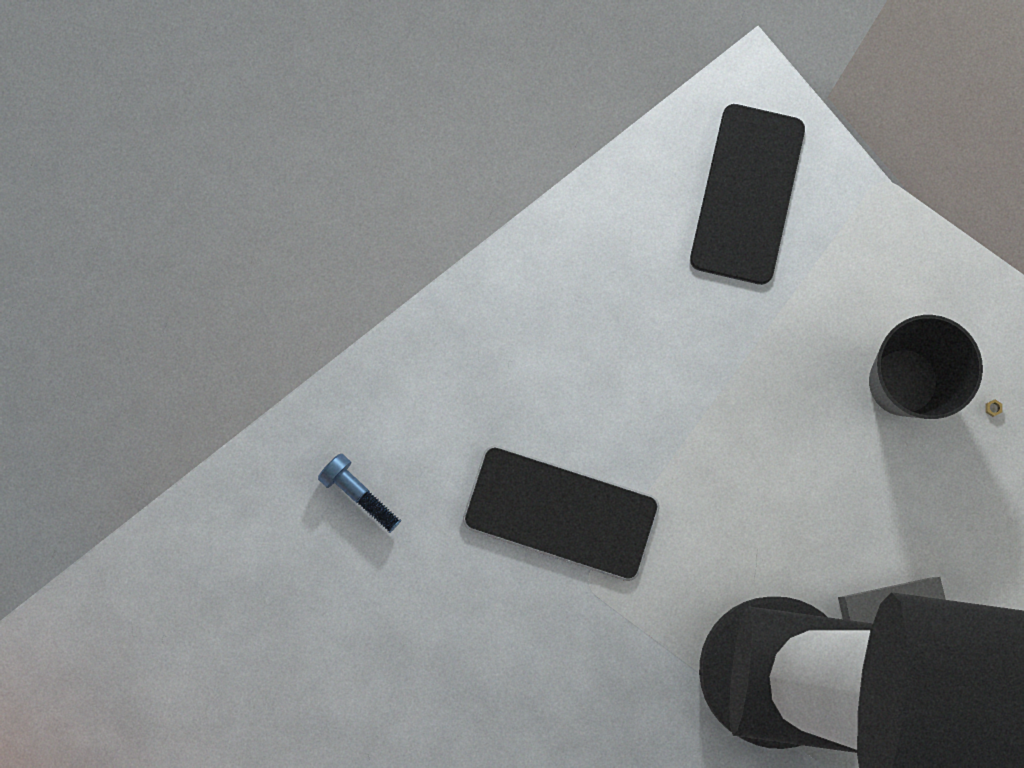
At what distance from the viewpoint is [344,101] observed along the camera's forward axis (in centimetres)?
232.4

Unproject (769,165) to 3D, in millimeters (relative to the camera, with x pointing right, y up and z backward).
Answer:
(226, 192, -1463)

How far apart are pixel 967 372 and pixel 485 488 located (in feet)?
1.36

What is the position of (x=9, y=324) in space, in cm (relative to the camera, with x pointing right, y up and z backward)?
(-68.8, 8.2, -228.3)

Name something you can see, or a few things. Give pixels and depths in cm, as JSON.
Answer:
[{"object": "phone", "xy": [561, 513], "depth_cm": 142.3}]

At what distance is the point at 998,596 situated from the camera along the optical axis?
4.664 ft

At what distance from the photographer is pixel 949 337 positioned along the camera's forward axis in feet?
4.53

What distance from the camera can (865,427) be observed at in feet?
4.73

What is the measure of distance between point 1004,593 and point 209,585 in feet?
2.23

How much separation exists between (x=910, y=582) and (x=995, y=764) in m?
0.69

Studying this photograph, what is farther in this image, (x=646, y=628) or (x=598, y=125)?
(x=598, y=125)

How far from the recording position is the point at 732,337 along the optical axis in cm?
145.2

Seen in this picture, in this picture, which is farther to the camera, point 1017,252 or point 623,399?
point 1017,252

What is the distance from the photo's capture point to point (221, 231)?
2300mm

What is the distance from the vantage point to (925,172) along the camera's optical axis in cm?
220.7

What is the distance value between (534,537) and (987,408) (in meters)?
0.41

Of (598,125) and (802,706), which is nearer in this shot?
(802,706)

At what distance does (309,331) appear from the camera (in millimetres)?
2282
